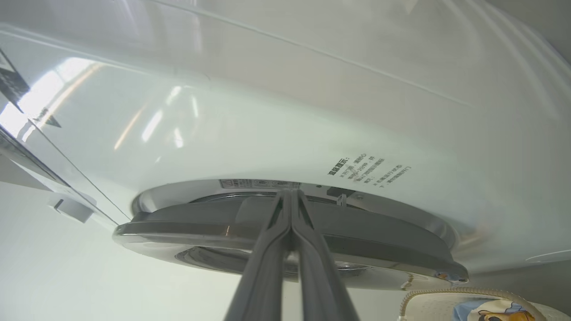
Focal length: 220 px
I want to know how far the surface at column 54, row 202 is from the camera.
25.4 cm.
